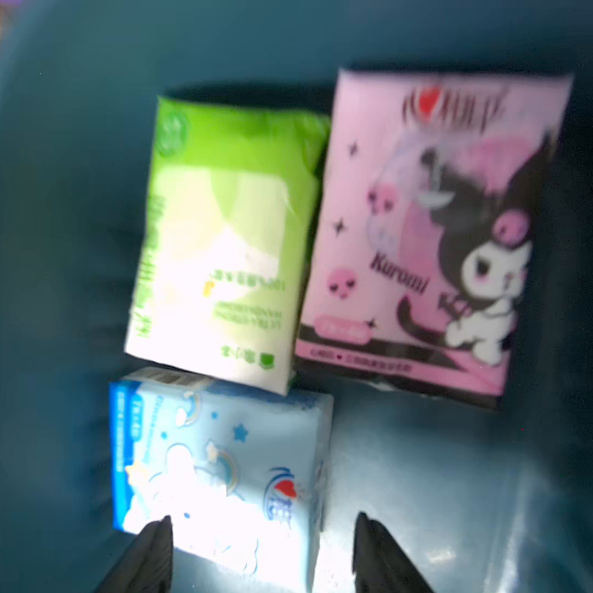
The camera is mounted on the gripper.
(1) Calculate the gripper-frame translation, excluding approach, that aligns the gripper with the blurred blue packet at (222, 460). Roughly is fine.
Solution: Left: 1 cm / up: 0 cm
(2) how far do I still have to push forward to be even with the blurred blue packet at (222, 460)
Roughly is fine.
Solution: About 2 cm
